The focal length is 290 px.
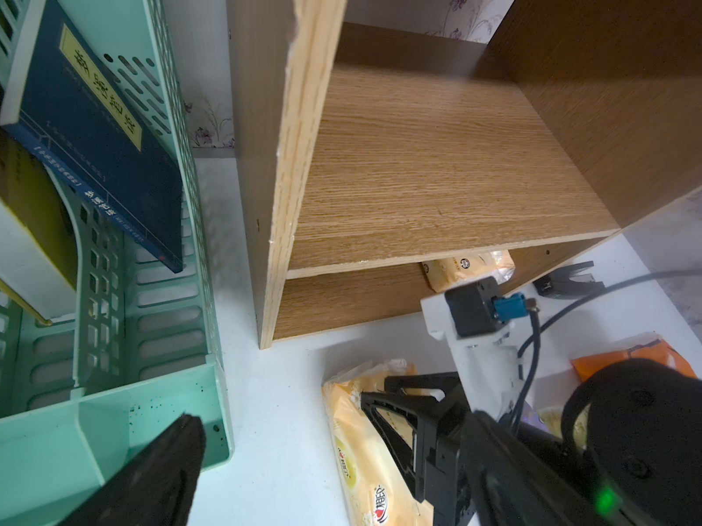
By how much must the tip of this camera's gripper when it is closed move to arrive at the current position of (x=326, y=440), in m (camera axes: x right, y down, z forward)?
(-0.020, 0.114, 0.194)

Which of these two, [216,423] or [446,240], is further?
[216,423]

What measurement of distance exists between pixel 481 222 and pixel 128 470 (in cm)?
23.4

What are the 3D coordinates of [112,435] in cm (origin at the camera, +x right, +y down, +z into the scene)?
(-18.1, 12.3, 21.6)

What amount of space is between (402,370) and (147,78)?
372mm

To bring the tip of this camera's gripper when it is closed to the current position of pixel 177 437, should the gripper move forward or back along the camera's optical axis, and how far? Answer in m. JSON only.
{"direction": "back", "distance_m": 0.017}

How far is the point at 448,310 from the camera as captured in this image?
0.656ft

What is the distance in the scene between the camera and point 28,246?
17.3 centimetres

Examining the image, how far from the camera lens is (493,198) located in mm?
246

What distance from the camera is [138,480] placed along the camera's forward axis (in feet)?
0.209

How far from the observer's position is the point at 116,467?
0.214 metres

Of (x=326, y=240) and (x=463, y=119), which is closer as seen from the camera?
(x=326, y=240)

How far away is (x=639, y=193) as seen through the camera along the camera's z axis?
0.865ft

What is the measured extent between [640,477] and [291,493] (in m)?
0.247

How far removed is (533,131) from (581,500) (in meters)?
0.335

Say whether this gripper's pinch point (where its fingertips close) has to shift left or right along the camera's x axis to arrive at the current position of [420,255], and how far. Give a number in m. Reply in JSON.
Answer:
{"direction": "right", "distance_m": 0.051}

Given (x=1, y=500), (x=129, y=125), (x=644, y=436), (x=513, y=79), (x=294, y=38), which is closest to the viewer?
(x=294, y=38)

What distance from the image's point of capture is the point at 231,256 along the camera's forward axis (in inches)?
13.47

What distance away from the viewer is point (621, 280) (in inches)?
20.71

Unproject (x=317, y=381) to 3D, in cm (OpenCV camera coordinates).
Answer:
(-3.6, 11.7, 31.2)

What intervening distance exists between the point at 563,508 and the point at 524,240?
20.6cm

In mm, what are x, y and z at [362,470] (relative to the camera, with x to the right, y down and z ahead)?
(9, 164, 251)

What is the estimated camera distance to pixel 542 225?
0.818 feet

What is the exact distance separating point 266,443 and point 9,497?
0.178 meters

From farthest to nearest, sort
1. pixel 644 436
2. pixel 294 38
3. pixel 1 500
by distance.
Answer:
pixel 1 500 > pixel 644 436 > pixel 294 38

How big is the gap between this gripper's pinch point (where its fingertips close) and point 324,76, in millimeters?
98

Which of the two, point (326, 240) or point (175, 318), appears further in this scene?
point (175, 318)
